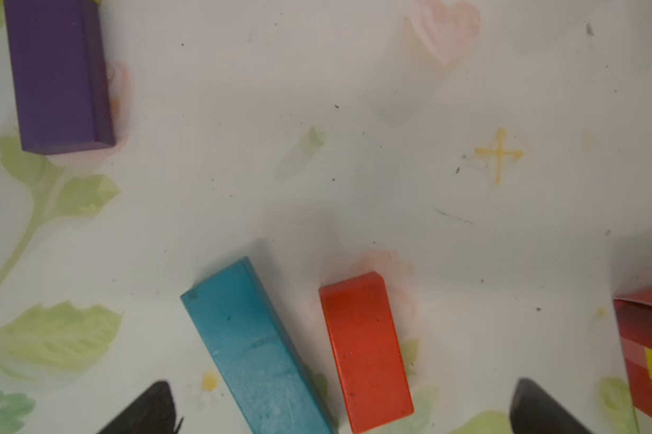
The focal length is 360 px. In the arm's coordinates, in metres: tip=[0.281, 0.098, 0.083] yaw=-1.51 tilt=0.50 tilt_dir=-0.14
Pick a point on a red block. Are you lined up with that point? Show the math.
Red block: at (356, 303)
Going straight down, the gripper lands at: (328, 316)
Error right in the image ≈ 0.012 m
Error up in the image ≈ 0.005 m
Image right, in the arm's axes = (cos(yaw), sin(yaw)) = (cos(-1.51), sin(-1.51)) = (0.061, -0.998)
Image up, in the arm's axes = (-sin(yaw), cos(yaw)) = (0.998, 0.061)
Move = error right × image right + error up × image up = 0.012 × (0.061, -0.998) + 0.005 × (0.998, 0.061) = (0.006, -0.012) m
Target = tip + move = (0.281, 0.098) + (0.006, -0.012) = (0.287, 0.086) m
Length of the move = √(0.006² + (-0.012)²) = 0.013 m
Lined up (within 0.02 m)? 0.013 < 0.02, so yes
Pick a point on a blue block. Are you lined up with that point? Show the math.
Blue block: at (229, 307)
Going straight down, the gripper lands at: (328, 316)
Error right in the image ≈ -0.043 m
Error up in the image ≈ 0.006 m
Image right, in the arm's axes = (cos(yaw), sin(yaw)) = (cos(-1.51), sin(-1.51)) = (0.061, -0.998)
Image up, in the arm's axes = (-sin(yaw), cos(yaw)) = (0.998, 0.061)
Move = error right × image right + error up × image up = -0.043 × (0.061, -0.998) + 0.006 × (0.998, 0.061) = (0.003, 0.043) m
Target = tip + move = (0.281, 0.098) + (0.003, 0.043) = (0.284, 0.141) m
Length of the move = √(0.003² + 0.043²) = 0.043 m
Lined up (within 0.02 m)? 0.043 ≥ 0.02, so no
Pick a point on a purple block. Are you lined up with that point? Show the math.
Purple block: at (53, 28)
Going straight down, the gripper lands at: (328, 316)
Error right in the image ≈ -0.112 m
Error up in the image ≈ 0.112 m
Image right, in the arm's axes = (cos(yaw), sin(yaw)) = (cos(-1.51), sin(-1.51)) = (0.061, -0.998)
Image up, in the arm's axes = (-sin(yaw), cos(yaw)) = (0.998, 0.061)
Move = error right × image right + error up × image up = -0.112 × (0.061, -0.998) + 0.112 × (0.998, 0.061) = (0.105, 0.119) m
Target = tip + move = (0.281, 0.098) + (0.105, 0.119) = (0.386, 0.217) m
Length of the move = √(0.105² + 0.119²) = 0.159 m
Lined up (within 0.02 m)? 0.159 ≥ 0.02, so no
